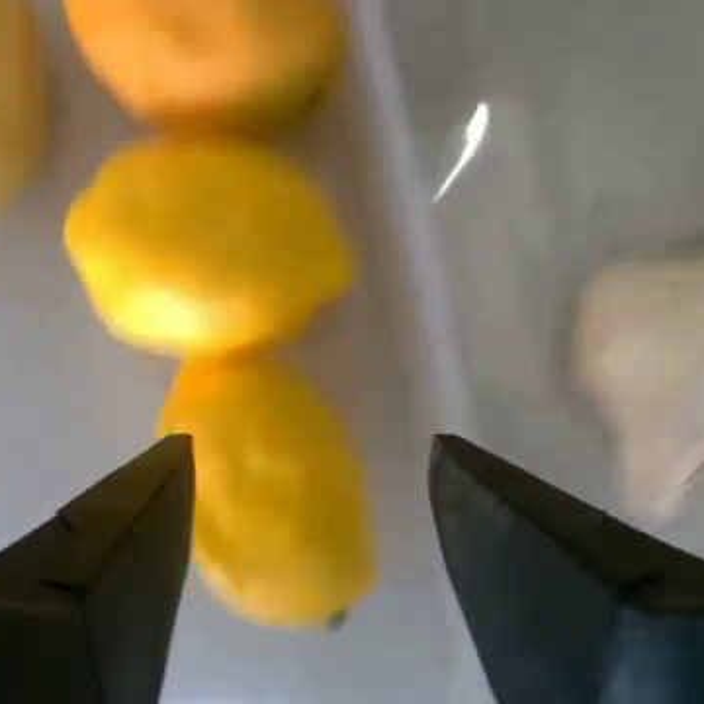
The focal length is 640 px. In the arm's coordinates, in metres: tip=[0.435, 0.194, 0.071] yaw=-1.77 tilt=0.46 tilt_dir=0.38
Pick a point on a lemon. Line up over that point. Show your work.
Lemon: pixel (268, 485)
Going straight down, the gripper lands at: (351, 445)
Error right in the image ≈ -0.015 m
Error up in the image ≈ -0.007 m
Image right, in the arm's axes = (cos(yaw), sin(yaw)) = (cos(-1.77), sin(-1.77)) = (-0.198, -0.980)
Image up, in the arm's axes = (-sin(yaw), cos(yaw)) = (0.980, -0.198)
Move = error right · image right + error up · image up = -0.015 · (-0.198, -0.980) + (-0.007) · (0.980, -0.198) = (-0.004, 0.016) m
New position = tip + move = (0.435, 0.194) + (-0.004, 0.016) = (0.431, 0.210) m
Length of the move = √((-0.004)² + 0.016²) = 0.016 m
Lined up to begin with (within 0.02 m)? 0.016 < 0.02, so yes
